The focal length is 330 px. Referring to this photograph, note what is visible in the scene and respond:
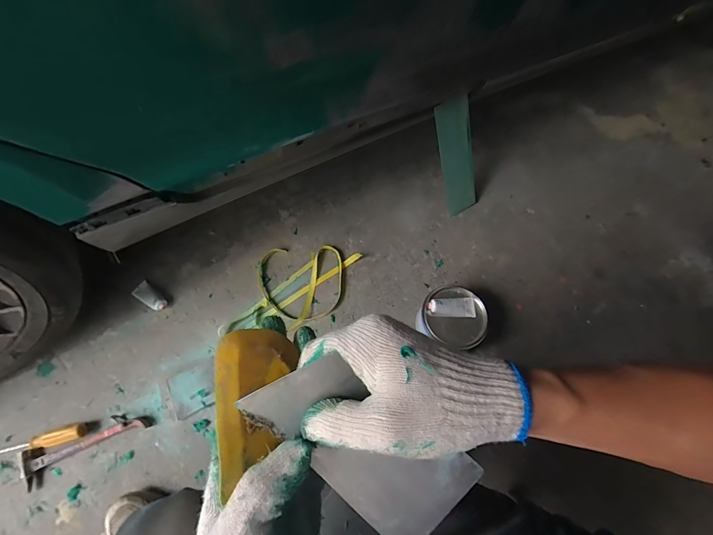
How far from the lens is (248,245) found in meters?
0.910

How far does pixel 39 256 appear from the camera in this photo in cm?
55.8

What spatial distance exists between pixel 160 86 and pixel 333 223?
53.2 cm

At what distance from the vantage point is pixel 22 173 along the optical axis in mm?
437

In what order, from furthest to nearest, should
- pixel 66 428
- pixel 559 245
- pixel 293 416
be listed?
pixel 559 245 > pixel 66 428 > pixel 293 416

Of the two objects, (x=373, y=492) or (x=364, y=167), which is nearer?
(x=373, y=492)

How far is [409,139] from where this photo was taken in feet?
3.257

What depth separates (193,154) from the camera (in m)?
0.565

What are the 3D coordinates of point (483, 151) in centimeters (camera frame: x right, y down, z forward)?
(40.6, -36.8, 105.9)

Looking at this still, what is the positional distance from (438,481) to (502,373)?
0.268 ft

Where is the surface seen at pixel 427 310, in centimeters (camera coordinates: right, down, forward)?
(15.9, 9.8, 74.9)

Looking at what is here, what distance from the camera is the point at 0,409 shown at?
2.351ft

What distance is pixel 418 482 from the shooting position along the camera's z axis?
0.690 ft

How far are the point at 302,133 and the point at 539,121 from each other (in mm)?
833

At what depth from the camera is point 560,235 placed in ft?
2.948

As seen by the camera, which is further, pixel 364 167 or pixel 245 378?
pixel 364 167

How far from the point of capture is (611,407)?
19.8 centimetres

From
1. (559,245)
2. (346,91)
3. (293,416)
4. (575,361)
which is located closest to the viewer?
(293,416)

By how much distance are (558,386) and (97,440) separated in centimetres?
87.1

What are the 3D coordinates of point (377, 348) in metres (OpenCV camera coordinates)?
(0.012, 0.047, 0.191)

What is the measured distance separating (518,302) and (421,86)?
56.1 centimetres

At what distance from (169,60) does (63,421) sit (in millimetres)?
752

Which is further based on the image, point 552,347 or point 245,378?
point 552,347
